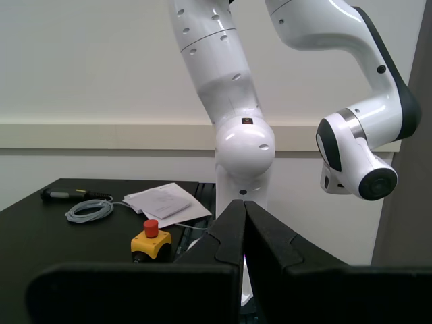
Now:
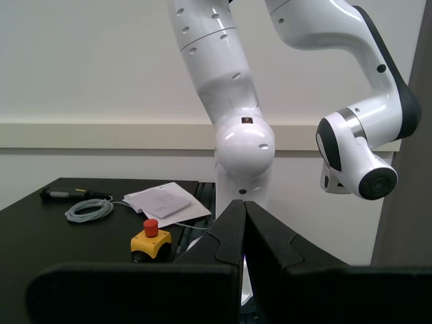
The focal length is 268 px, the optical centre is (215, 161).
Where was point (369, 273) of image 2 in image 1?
on the gripper
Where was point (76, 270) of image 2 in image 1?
on the gripper
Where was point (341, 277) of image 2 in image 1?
on the gripper
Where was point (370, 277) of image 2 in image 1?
on the gripper
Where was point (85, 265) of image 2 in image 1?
on the gripper
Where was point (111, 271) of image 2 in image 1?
on the gripper
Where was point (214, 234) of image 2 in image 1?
on the gripper
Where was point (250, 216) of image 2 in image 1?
on the gripper
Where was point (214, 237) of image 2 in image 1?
on the gripper
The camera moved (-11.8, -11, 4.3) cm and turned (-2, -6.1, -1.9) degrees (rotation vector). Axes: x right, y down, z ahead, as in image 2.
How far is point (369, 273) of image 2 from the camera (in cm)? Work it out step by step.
Same point in image 1: it moves with the camera, so can't triangulate
Depth ≈ 3.7 cm
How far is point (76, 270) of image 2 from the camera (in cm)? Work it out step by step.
Same point in image 1: it moves with the camera, so can't triangulate
Depth ≈ 3.7 cm
